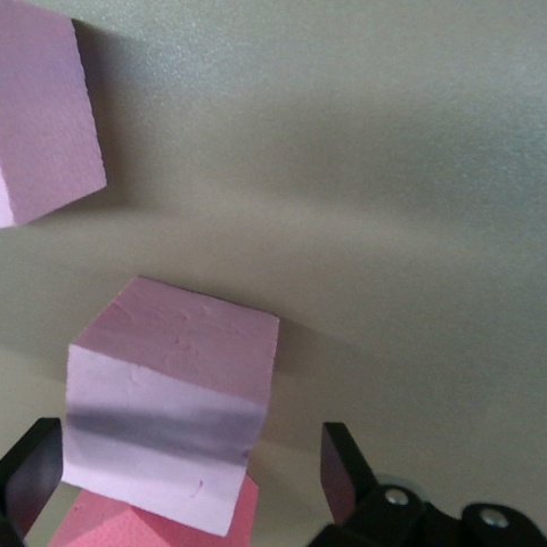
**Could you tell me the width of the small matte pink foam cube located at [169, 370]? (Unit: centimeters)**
Edge to edge, the small matte pink foam cube located at [169, 370] spans 6.2 centimeters.

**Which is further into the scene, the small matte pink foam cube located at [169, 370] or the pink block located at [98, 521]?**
Comparing the pink block located at [98, 521] and the small matte pink foam cube located at [169, 370], the more distant object is the pink block.

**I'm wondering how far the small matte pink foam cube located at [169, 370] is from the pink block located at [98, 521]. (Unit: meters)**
From the pink block located at [98, 521] to the small matte pink foam cube located at [169, 370] it is 0.079 meters.

